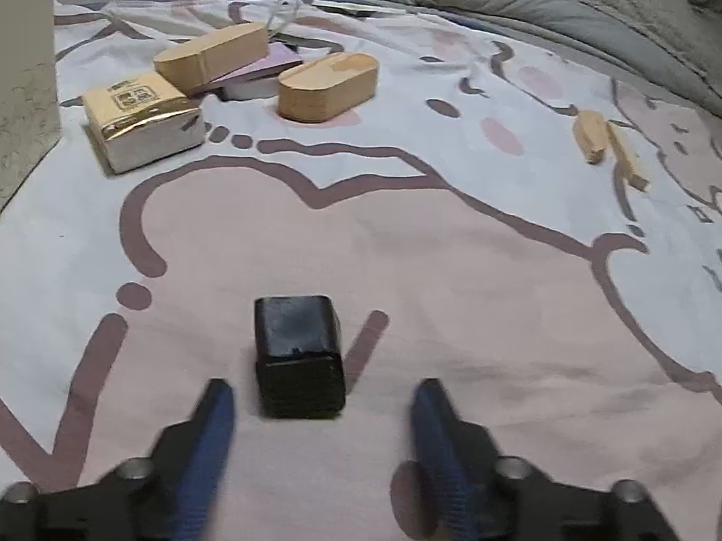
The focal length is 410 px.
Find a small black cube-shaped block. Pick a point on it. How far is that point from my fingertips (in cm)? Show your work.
Where the fingertips would meet: at (320, 393), depth ~ 13.1 cm
Small black cube-shaped block: at (299, 362), depth ~ 10.9 cm
Forward = object depth - fingertip depth = 10.9 - 13.1 = -2.2 cm
Right of the fingertips ~ -0.5 cm
Down from the fingertips ~ -1.4 cm
Distance = sqrt(forward**2 + right**2 + down**2) = sqrt((-2.2)**2 + (-0.5)**2 + (-1.4)**2) = 2.7 cm
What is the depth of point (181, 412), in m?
0.114
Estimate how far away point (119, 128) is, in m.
0.178
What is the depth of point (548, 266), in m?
0.172
